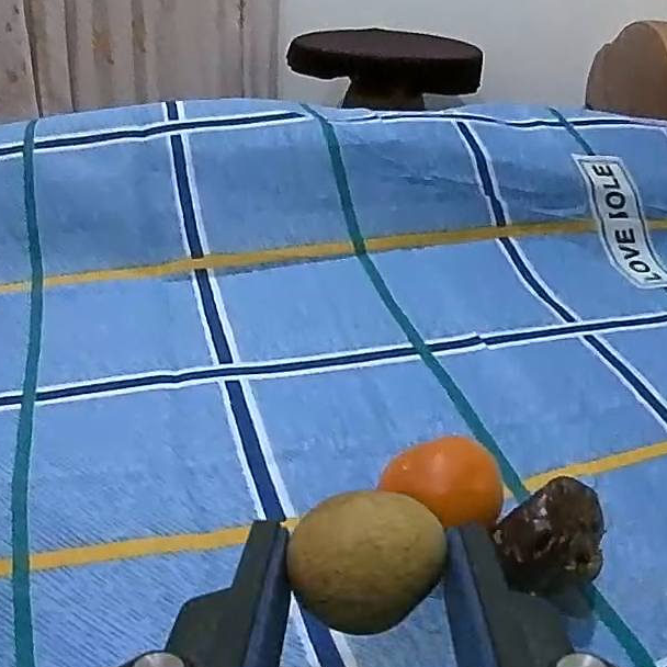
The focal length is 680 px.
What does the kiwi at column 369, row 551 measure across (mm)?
27 millimetres
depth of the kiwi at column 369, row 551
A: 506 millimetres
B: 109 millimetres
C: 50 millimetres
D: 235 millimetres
B: 109 millimetres
